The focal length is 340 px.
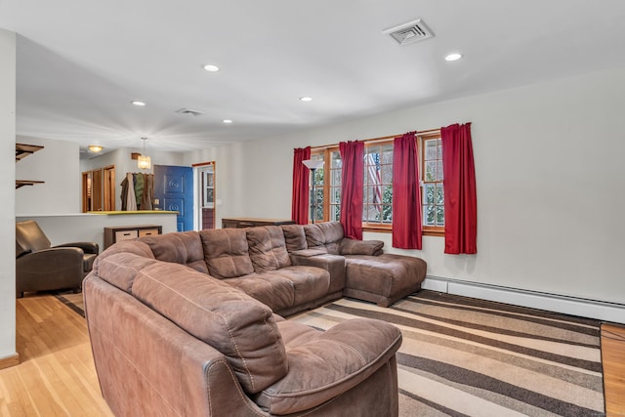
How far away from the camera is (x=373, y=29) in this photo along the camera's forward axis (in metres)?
2.55

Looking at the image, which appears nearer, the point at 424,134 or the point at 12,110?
the point at 12,110

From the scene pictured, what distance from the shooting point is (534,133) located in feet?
12.4

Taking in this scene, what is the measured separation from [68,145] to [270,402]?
7.95 metres

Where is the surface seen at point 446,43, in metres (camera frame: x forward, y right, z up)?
(2.78, 1.09, 1.34)

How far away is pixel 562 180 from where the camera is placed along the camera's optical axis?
3.61 metres

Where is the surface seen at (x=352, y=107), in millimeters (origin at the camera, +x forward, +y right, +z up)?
(4652, 535, 1361)

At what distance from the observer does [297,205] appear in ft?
19.4

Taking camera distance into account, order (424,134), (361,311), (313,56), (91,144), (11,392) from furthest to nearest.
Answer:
1. (91,144)
2. (424,134)
3. (361,311)
4. (313,56)
5. (11,392)

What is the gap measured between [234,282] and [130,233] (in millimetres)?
3177

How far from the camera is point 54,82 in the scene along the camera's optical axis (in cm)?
363

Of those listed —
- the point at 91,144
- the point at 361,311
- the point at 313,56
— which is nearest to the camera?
the point at 313,56

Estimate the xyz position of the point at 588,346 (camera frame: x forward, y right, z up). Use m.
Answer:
(2.80, 2.25, -1.12)

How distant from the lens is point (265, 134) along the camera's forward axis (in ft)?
21.3

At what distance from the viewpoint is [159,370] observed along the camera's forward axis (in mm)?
1213

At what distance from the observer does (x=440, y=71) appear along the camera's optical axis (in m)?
3.38

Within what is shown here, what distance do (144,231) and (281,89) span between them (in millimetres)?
3448

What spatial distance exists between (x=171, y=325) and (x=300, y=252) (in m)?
2.97

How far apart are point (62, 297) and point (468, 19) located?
5.16 metres

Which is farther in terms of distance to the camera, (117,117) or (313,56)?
(117,117)

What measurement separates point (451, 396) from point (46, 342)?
3.19 metres

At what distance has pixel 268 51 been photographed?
2924 mm

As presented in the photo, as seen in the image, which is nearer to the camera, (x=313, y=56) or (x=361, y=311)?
(x=313, y=56)
